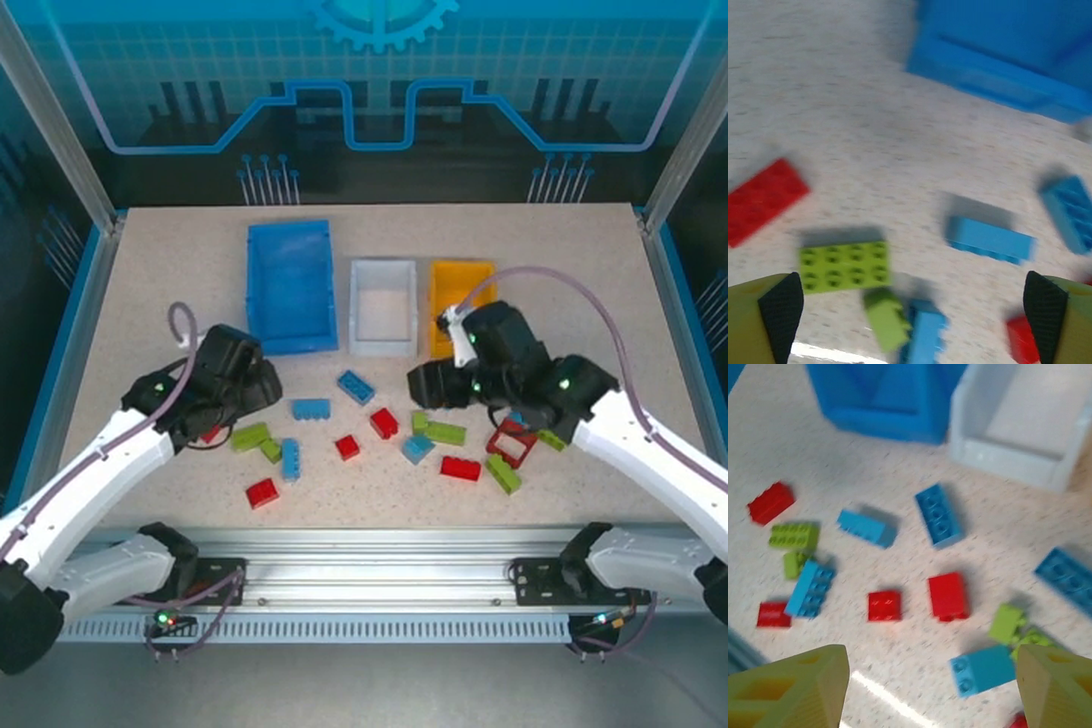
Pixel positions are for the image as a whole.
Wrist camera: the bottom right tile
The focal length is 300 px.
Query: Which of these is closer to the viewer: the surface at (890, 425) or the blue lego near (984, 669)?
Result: The blue lego near (984, 669), by the look of it.
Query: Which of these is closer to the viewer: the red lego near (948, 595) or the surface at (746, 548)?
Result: The red lego near (948, 595), by the look of it.
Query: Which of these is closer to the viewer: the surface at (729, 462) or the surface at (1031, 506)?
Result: The surface at (1031, 506), by the look of it.
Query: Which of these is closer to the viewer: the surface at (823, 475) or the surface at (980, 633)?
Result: The surface at (980, 633), by the look of it.
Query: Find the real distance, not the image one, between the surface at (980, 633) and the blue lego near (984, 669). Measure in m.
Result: I'd say 0.043 meters.
